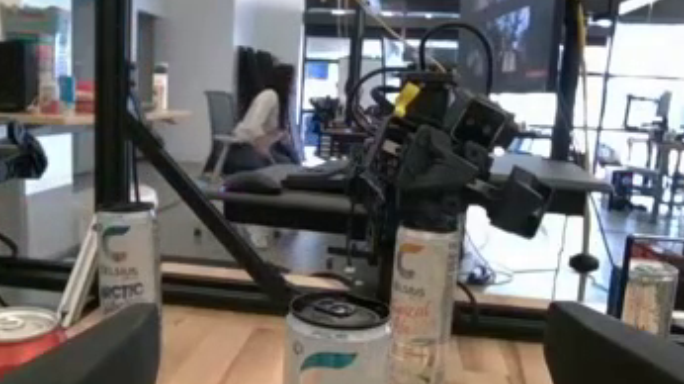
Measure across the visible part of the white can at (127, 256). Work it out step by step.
Actual size: about 5.3 cm
Opposite edges: (99, 258), (158, 255)
Size in the image = sqrt((158 - 99)^2 + (258 - 255)^2) = 59 px
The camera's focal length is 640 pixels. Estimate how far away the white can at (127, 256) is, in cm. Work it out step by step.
Depth = focal length * actual size / size in the image = 640 * 5.3 / 59 = 57.5 cm
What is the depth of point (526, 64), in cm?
117.7
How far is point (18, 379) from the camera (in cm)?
7.6
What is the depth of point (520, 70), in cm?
119.8
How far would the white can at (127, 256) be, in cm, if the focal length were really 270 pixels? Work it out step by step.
Depth = focal length * actual size / size in the image = 270 * 5.3 / 59 = 24.3 cm
